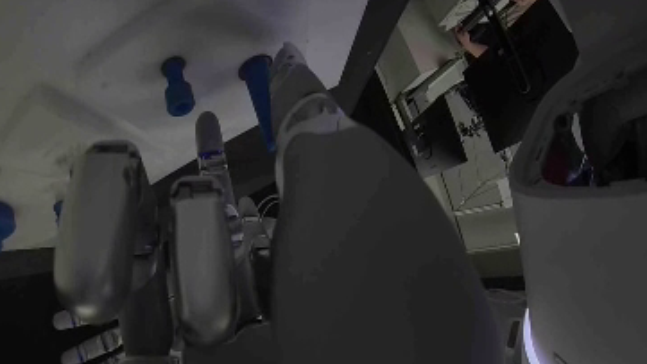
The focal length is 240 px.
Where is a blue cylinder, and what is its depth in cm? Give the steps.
Position in the image: (180, 95)
Edge pixels: (171, 58), (183, 115)
Span in pixels = √((183 - 171)² + (115 - 58)²) = 58 px
Actual span ≈ 2.2 cm
Distance from the camera = focal length · actual span / span in pixels = 240 · 2.2 / 58 = 9.1 cm
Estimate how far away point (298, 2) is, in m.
0.109
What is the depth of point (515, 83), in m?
0.689
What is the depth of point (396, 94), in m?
1.296
